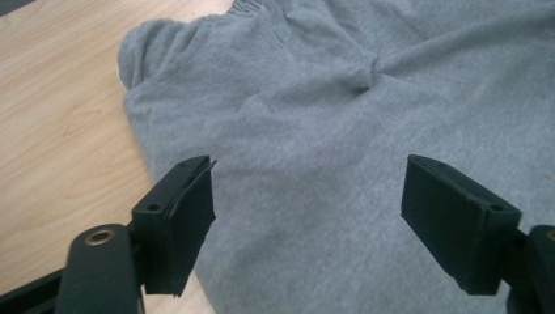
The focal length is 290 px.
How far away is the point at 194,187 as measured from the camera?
0.083 meters

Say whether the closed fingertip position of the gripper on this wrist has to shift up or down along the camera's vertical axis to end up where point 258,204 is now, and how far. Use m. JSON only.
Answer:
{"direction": "down", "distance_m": 0.021}

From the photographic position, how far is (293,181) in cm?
17.2

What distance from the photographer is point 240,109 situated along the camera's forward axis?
0.202 m

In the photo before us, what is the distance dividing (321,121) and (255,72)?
0.064m

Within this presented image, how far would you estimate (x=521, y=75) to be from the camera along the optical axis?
23.1 centimetres

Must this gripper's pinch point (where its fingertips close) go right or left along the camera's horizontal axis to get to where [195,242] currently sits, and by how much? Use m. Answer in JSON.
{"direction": "left", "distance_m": 0.034}

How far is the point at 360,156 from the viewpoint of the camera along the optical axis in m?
0.194

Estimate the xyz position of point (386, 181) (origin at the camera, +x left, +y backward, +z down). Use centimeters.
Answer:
(-7.3, -19.0, 1.6)

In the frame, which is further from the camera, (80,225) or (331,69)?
(331,69)

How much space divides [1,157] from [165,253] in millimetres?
231

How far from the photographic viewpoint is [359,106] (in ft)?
0.698

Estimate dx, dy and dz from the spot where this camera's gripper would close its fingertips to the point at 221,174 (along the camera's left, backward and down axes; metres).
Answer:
(0.043, -0.054, 0.003)

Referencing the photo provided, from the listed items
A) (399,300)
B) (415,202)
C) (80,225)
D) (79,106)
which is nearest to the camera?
(415,202)

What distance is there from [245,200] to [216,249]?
0.105 feet

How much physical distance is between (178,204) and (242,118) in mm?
117

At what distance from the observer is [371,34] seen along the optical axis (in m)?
0.248

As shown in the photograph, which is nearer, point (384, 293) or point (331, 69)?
point (384, 293)

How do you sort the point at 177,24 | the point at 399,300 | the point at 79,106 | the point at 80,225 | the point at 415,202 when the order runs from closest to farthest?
the point at 415,202, the point at 399,300, the point at 80,225, the point at 177,24, the point at 79,106

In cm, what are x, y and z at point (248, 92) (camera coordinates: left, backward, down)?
(2.3, -21.5, -4.9)

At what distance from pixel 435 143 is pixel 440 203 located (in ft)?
0.459

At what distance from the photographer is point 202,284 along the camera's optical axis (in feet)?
0.523

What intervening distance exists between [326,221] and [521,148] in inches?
6.04

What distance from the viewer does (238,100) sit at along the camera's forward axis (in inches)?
8.33

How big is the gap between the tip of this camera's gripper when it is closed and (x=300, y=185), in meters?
0.060

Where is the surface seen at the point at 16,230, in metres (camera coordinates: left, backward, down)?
(0.171, -0.185, 0.049)
